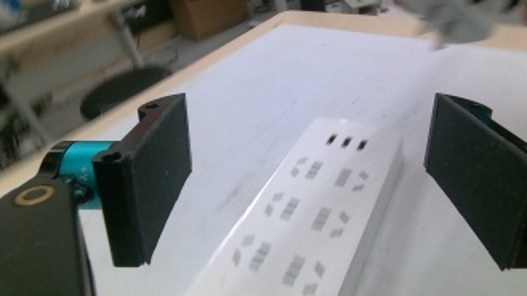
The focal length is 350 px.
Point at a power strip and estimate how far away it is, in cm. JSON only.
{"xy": [290, 256], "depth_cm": 22.1}
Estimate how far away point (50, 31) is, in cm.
118.4
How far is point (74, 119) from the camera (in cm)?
192.0
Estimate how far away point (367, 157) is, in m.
0.282
